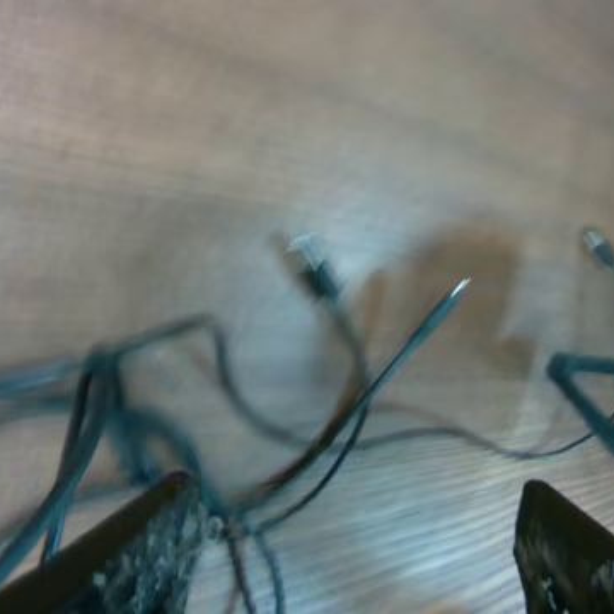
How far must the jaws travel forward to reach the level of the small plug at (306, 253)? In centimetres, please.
Something like 16.5 cm.
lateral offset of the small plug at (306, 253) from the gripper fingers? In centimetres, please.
Maybe 2.7 cm to the left.
